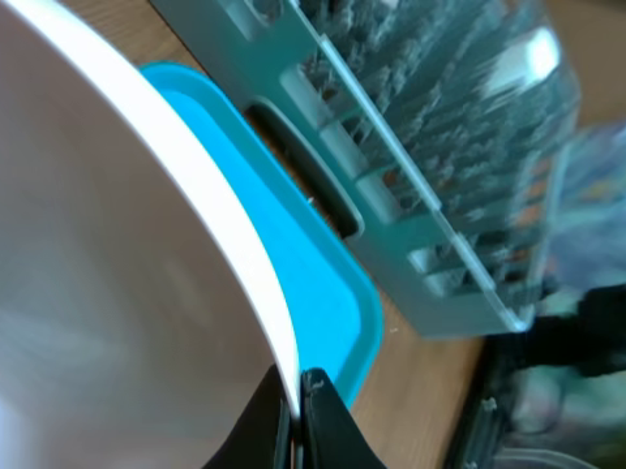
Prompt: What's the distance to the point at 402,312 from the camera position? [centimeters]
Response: 43.6

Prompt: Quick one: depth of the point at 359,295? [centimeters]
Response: 39.4

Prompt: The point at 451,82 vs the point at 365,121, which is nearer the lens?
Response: point at 365,121

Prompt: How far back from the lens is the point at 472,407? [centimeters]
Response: 47.4

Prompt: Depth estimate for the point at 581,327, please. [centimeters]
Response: 44.4

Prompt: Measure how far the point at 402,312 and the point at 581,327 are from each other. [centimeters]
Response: 18.7

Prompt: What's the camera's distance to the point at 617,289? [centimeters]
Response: 44.6

